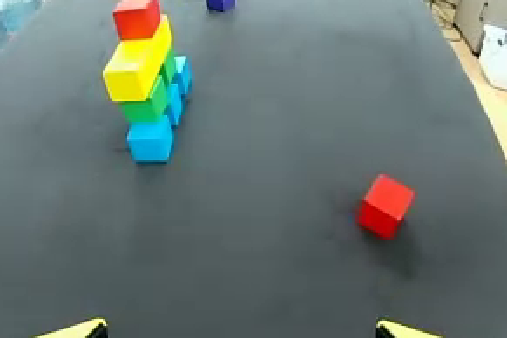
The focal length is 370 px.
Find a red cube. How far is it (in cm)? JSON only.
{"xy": [387, 201], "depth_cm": 25.1}
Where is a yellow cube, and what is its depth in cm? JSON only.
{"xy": [131, 70], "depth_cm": 25.6}
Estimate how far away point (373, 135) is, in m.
0.33
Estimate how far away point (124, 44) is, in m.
0.28
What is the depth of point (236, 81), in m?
0.38
